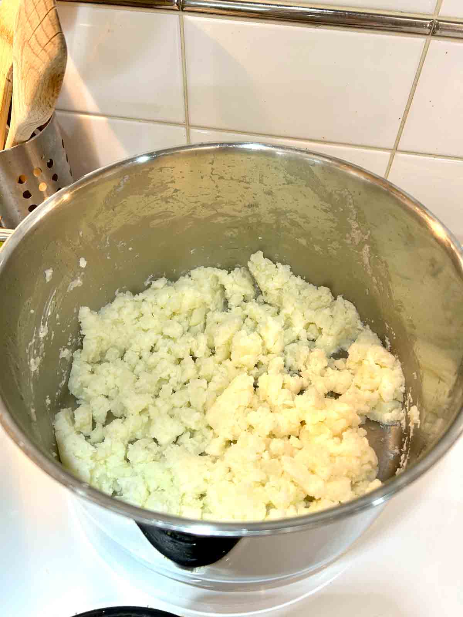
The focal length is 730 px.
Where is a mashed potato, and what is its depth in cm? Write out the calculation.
Location: (227, 395)
Opposite edges: (57, 415), (403, 390)
Span in pixels = √((403 − 57)² + (415 − 390)²) = 347 px
Real span ≈ 23.0 cm
Depth = focal length × real span / span in pixels = 730 × 23.0 / 347 = 48.4 cm
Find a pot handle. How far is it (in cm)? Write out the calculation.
Location: (188, 546)
Opposite edges: (144, 536), (227, 552)
Span in pixels = √((227 − 144)² + (552 − 536)²) = 85 px
Real span ≈ 4.2 cm
Depth = focal length × real span / span in pixels = 730 × 4.2 / 85 = 36.1 cm
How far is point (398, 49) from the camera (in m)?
0.46
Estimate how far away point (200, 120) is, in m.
0.52
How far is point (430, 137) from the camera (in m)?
0.49
